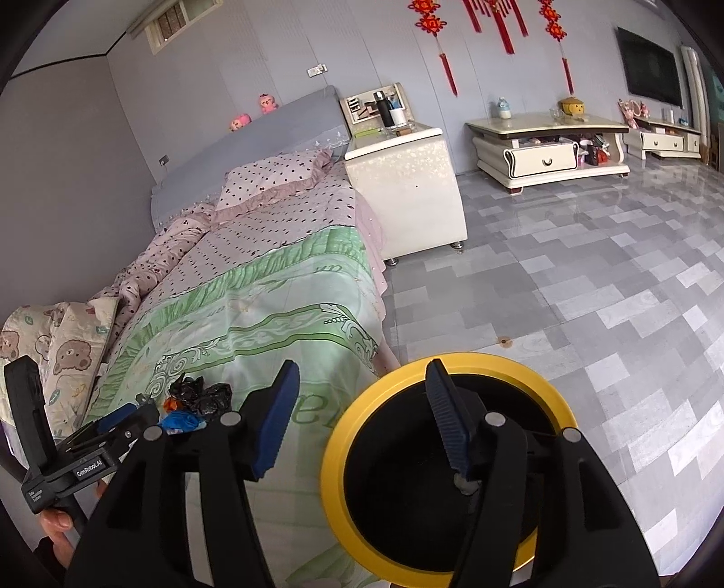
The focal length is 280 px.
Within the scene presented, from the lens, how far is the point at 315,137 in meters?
1.710

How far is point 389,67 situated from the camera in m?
1.644

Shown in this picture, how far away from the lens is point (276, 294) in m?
0.632

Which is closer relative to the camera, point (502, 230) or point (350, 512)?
point (350, 512)

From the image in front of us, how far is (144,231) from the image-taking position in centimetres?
199.0

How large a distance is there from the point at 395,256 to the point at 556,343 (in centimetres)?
87.3

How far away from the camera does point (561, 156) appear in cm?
138.4

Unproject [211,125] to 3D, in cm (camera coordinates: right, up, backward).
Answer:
(-136.1, 151.0, -189.2)

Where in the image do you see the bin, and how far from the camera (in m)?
[362, 430], 0.303 m

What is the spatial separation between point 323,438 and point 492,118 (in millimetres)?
2480

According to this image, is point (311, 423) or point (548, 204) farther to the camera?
point (548, 204)

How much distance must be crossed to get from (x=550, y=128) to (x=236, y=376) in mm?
2087

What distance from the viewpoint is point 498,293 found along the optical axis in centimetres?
103.4

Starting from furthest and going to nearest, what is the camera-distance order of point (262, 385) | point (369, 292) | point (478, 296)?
point (478, 296), point (369, 292), point (262, 385)

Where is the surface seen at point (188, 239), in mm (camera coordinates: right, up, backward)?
(-1163, 361, -1563)

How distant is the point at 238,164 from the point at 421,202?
1491 millimetres

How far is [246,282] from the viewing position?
775mm

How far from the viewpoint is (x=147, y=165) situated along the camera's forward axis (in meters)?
2.026
